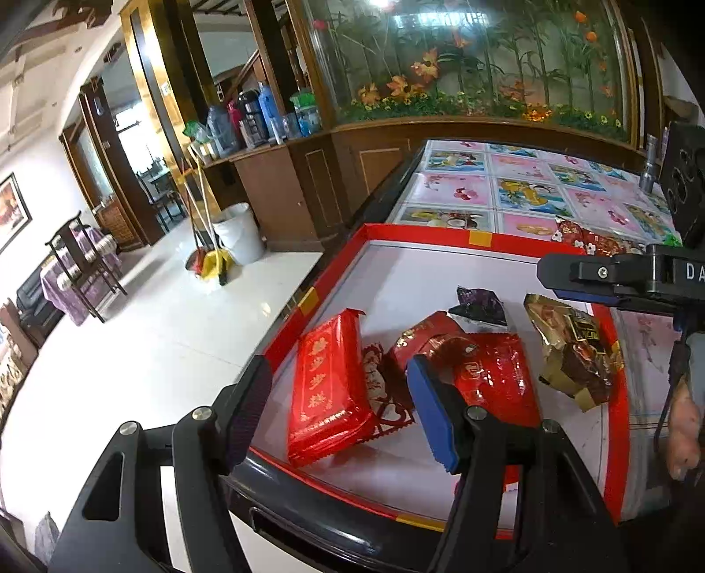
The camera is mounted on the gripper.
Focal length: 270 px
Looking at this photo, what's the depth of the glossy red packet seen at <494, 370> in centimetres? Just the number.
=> 14.4
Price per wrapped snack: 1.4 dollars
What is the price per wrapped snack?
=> 1.4 dollars
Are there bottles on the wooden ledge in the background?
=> Yes, several bottles are standing on the ledge.
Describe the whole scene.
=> A gripper reaches over a table in a room with a pale, shiny floor and dark wood trim. Several wrapped packets lie in a tray on a colourful patterned tablecloth. Behind the table are a decorated glass panel, a ledge with bottles, and some cleaning tools.
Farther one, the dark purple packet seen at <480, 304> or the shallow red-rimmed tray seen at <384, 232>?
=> shallow red-rimmed tray
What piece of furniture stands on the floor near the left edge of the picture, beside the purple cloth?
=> A dark wooden chair
